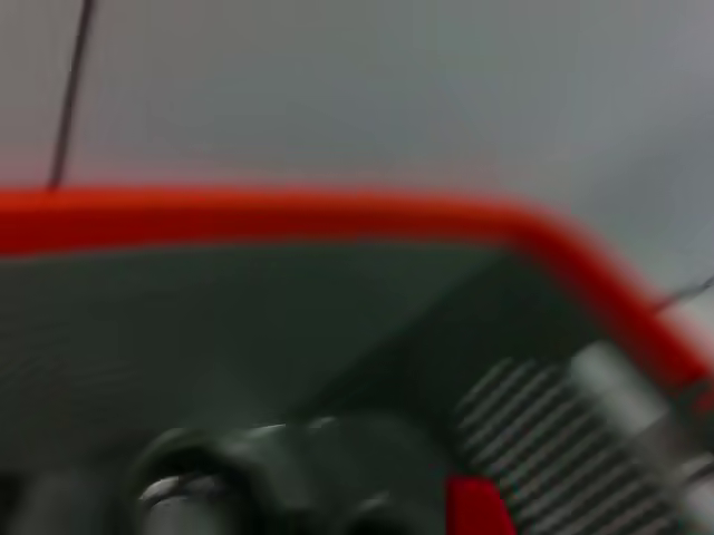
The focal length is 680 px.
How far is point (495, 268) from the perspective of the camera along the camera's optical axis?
14.71 inches

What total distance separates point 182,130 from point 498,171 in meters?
0.178

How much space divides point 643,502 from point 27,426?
0.300m

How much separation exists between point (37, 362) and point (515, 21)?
0.236m

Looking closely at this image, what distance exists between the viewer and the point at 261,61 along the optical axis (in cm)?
22.8

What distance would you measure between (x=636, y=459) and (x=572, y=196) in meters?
0.158

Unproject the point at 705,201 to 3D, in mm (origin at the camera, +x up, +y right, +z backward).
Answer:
(56, 282, -544)

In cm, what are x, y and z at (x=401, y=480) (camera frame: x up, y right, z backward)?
(-13.4, 3.3, -43.8)

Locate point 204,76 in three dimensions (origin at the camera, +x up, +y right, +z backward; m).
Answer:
(0.064, -0.047, -0.221)

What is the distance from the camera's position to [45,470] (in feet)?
1.133

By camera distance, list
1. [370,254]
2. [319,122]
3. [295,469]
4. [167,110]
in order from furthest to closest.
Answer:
[295,469] → [370,254] → [319,122] → [167,110]

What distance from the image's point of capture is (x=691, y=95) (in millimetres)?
393

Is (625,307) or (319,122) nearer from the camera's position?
(319,122)

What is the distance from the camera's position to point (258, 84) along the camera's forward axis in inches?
9.20

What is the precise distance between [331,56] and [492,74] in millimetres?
84

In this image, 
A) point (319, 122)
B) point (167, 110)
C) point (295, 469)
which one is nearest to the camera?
point (167, 110)

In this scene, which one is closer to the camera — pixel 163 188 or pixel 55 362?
pixel 163 188

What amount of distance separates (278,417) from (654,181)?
0.294m

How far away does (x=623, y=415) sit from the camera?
0.345 metres

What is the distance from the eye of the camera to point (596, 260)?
39.0 centimetres

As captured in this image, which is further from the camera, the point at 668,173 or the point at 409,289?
the point at 668,173

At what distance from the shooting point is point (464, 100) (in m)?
0.295

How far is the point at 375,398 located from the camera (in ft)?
1.410
